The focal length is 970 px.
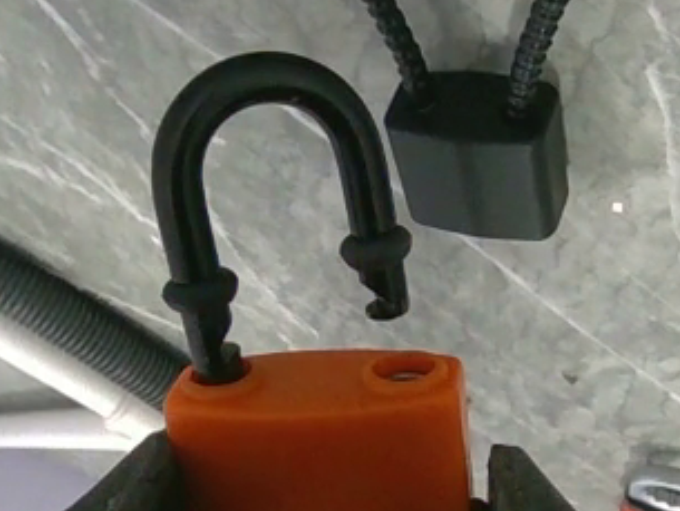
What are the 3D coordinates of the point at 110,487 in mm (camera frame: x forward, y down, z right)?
(116, 28, -28)

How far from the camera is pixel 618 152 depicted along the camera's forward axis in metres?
0.203

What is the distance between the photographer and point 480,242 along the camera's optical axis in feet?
0.840

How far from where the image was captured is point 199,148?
0.127m

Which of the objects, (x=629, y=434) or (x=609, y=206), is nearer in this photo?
(x=609, y=206)

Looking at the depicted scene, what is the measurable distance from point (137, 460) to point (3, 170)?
9.43 inches

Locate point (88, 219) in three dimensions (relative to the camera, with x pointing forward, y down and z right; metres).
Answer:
(0.348, -0.012, -0.089)

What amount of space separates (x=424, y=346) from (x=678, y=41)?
175 millimetres

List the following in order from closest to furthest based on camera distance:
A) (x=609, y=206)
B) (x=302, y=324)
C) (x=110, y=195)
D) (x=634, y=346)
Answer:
1. (x=609, y=206)
2. (x=634, y=346)
3. (x=110, y=195)
4. (x=302, y=324)

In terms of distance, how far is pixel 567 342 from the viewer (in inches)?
11.24

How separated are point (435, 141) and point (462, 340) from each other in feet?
0.432

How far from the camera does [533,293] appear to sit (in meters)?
0.268

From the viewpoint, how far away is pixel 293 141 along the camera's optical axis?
0.823 ft

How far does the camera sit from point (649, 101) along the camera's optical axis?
0.187 meters

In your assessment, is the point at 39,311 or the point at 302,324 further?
the point at 39,311

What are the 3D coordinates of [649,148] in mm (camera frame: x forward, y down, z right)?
(198, -22, 64)

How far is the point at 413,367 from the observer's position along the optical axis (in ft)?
0.442

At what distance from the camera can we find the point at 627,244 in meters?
0.230

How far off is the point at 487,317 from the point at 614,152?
0.324 feet

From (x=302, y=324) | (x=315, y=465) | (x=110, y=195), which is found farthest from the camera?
(x=302, y=324)

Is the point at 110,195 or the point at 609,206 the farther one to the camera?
the point at 110,195

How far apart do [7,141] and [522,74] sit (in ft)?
0.651

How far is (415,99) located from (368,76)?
0.024 m
